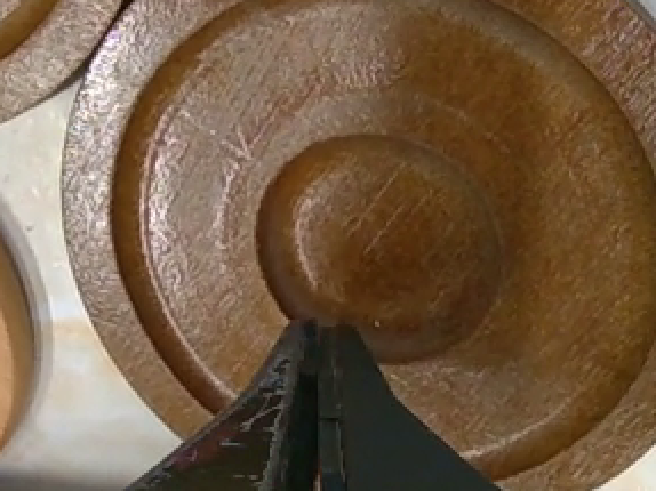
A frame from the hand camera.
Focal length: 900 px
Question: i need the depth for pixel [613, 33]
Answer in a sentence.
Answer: In this image, the depth of pixel [613, 33] is roughly 0.120 metres.

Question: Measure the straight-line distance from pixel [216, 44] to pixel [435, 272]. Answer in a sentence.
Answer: The actual distance between pixel [216, 44] and pixel [435, 272] is close to 0.051 metres.

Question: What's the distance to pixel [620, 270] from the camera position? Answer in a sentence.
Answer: Looking through the camera, pixel [620, 270] is about 0.136 metres away.

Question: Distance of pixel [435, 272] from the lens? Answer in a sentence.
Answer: The distance from the camera to pixel [435, 272] is 0.147 metres.

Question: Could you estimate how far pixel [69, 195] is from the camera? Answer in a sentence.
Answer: The depth of pixel [69, 195] is 0.154 metres.

